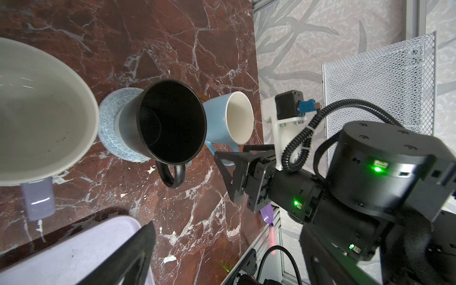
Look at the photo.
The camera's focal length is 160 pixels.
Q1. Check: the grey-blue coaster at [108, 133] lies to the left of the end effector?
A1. Yes

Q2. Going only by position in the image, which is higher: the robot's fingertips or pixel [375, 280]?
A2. The robot's fingertips

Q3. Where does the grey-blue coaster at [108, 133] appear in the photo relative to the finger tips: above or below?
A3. Above

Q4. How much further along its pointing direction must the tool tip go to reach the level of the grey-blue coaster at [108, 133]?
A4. 13.5 centimeters

